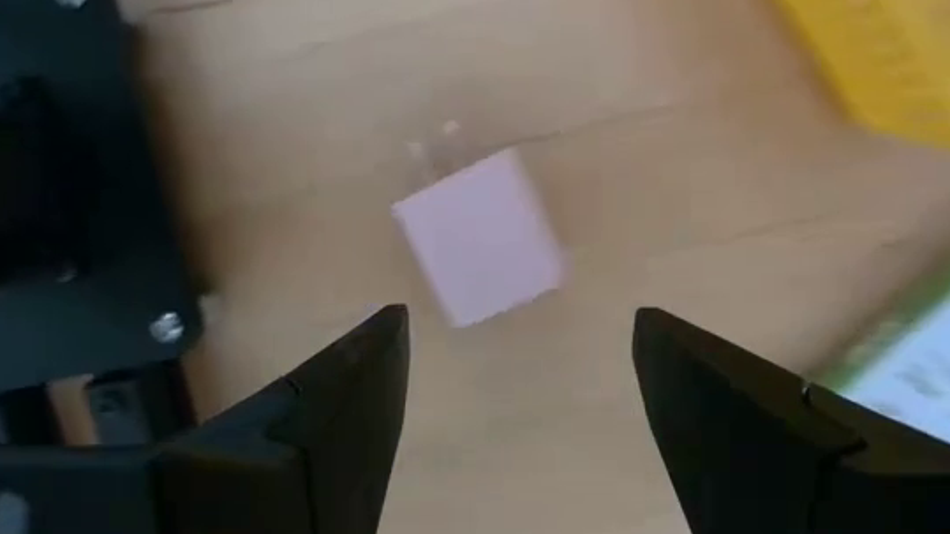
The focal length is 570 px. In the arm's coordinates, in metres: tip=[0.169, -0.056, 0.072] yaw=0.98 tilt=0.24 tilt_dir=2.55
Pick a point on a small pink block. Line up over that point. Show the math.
Small pink block: pixel (480, 238)
Spot straight below the gripper: (487, 272)
Gap right in the image: about -0.002 m
Gap up in the image: about 0.010 m
Image right, in the arm's axes = (cos(yaw), sin(yaw)) = (cos(0.98), sin(0.98)) = (0.557, 0.830)
Image up, in the arm's axes = (-sin(yaw), cos(yaw)) = (-0.830, 0.557)
Move = gap right * image right + gap up * image up = -0.002 * (0.557, 0.830) + 0.010 * (-0.830, 0.557) = (-0.009, 0.004) m
New position = tip + move = (0.169, -0.056) + (-0.009, 0.004) = (0.160, -0.052) m
Length of the move = sqrt((-0.009)^2 + 0.004^2) = 0.010 m
Lined up already (within 0.02 m)? 0.010 < 0.02, so yes
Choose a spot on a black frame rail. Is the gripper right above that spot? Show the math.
Black frame rail: pixel (6, 210)
Spot straight below the gripper: (487, 272)
Gap right in the image: about -0.127 m
Gap up in the image: about 0.021 m
Image right, in the arm's axes = (cos(yaw), sin(yaw)) = (cos(0.98), sin(0.98)) = (0.557, 0.830)
Image up, in the arm's axes = (-sin(yaw), cos(yaw)) = (-0.830, 0.557)
Move = gap right * image right + gap up * image up = -0.127 * (0.557, 0.830) + 0.021 * (-0.830, 0.557) = (-0.088, -0.094) m
New position = tip + move = (0.169, -0.056) + (-0.088, -0.094) = (0.081, -0.150) m
Length of the move = sqrt((-0.088)^2 + (-0.094)^2) = 0.129 m
Lined up (within 0.02 m)? 0.129 >= 0.02, so no
